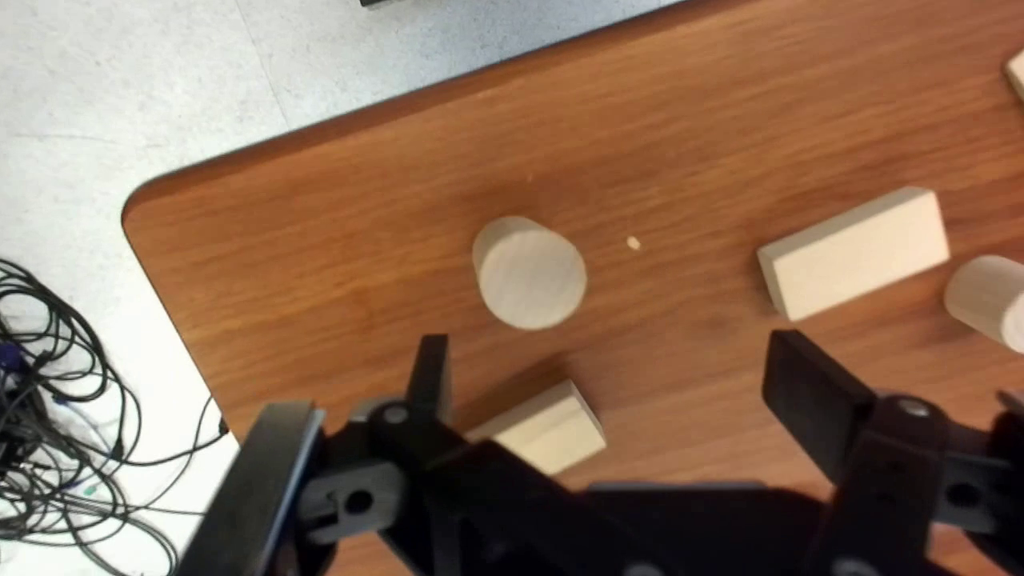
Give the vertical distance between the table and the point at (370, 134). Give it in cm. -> approx. 0.0 cm
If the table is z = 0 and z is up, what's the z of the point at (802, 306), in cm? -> approx. 1.5 cm
